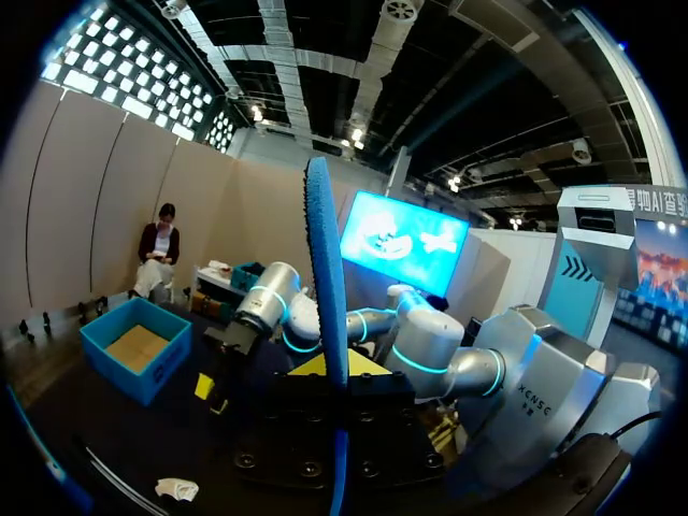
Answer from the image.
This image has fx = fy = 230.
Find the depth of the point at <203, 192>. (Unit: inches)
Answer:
Around 86.9 inches.
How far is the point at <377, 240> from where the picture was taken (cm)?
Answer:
Around 197.4 centimeters.
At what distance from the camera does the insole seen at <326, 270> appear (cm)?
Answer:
Around 7.3 centimeters.
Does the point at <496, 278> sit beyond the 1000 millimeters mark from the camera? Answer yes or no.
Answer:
Yes.
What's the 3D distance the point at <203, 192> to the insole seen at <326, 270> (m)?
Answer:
Around 2.797 meters.
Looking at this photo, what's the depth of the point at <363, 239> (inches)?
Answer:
Around 80.2 inches.
